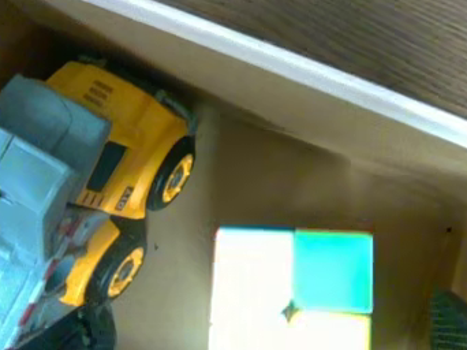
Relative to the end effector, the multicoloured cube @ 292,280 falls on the right.
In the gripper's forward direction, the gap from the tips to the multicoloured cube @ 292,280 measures 0.039 m.
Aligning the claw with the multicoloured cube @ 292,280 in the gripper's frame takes 0.010 m right and 0.022 m down.
